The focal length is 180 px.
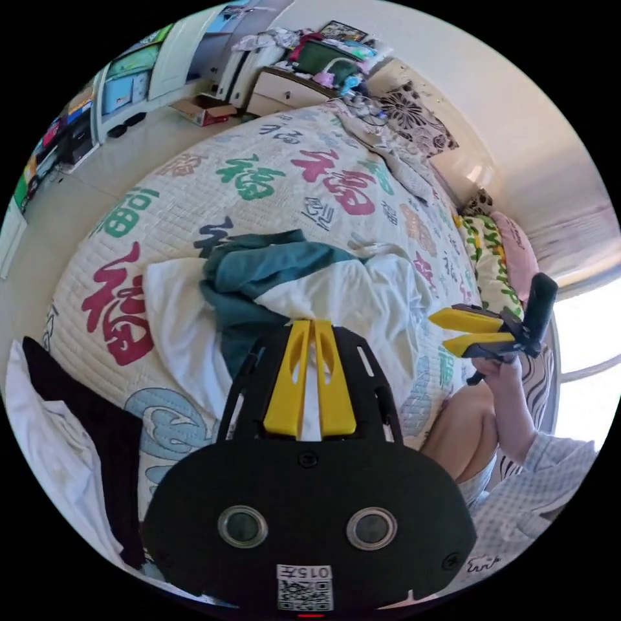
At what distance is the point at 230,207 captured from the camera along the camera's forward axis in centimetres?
24.9

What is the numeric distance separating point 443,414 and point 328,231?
543 millimetres

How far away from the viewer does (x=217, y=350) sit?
0.199 m

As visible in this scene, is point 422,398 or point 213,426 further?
point 422,398

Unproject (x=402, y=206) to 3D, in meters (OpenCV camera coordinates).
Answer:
(0.329, -0.401, 0.548)

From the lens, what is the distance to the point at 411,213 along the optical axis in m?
0.573

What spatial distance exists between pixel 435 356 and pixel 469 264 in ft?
3.406

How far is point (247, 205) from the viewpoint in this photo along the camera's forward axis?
0.263 m

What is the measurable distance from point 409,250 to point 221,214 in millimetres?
493

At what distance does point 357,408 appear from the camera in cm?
6.6

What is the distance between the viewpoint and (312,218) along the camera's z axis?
311mm

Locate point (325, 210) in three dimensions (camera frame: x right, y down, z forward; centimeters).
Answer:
(2.7, -21.6, 33.6)

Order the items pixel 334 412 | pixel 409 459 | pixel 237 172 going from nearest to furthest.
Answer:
pixel 409 459
pixel 334 412
pixel 237 172

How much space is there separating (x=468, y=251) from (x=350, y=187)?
3.943ft

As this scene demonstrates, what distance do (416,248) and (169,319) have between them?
640 millimetres

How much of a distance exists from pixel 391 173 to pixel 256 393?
93.9 cm

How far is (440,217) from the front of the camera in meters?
0.815

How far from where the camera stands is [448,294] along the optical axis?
560 mm

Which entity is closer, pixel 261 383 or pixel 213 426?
pixel 261 383

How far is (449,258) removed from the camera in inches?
26.55

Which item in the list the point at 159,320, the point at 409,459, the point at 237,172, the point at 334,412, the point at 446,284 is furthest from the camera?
the point at 446,284

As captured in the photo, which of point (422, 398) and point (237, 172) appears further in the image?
point (422, 398)

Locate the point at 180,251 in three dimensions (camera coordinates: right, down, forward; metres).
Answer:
(-0.182, -0.089, 0.200)
